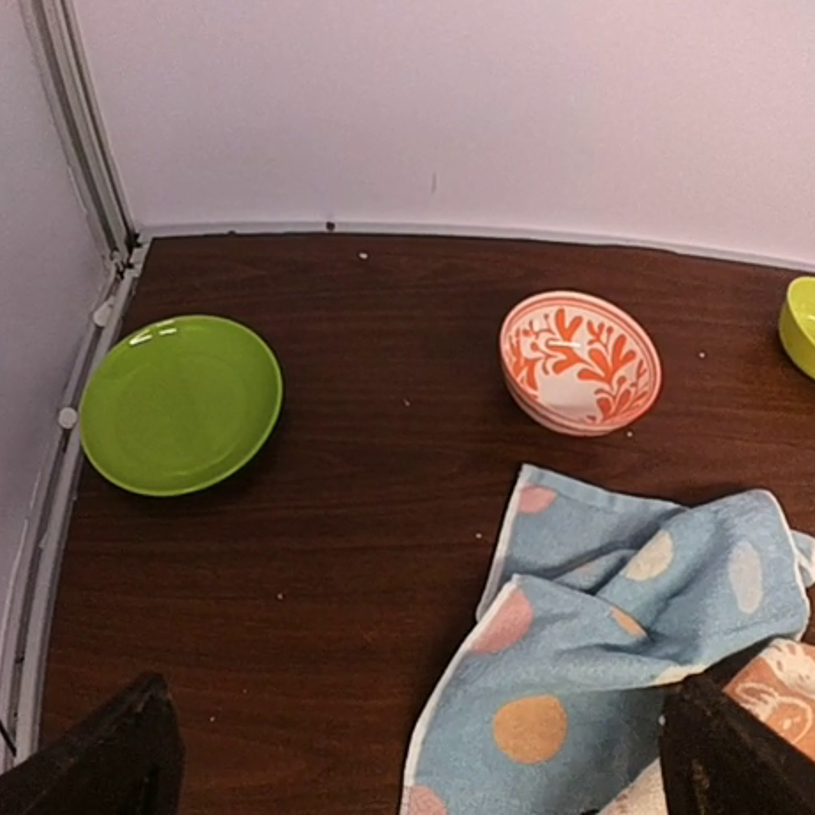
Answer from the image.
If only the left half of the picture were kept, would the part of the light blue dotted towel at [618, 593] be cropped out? Yes
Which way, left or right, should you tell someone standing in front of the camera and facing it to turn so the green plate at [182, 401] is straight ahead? Right
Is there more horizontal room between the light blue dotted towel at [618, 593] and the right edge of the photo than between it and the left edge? No
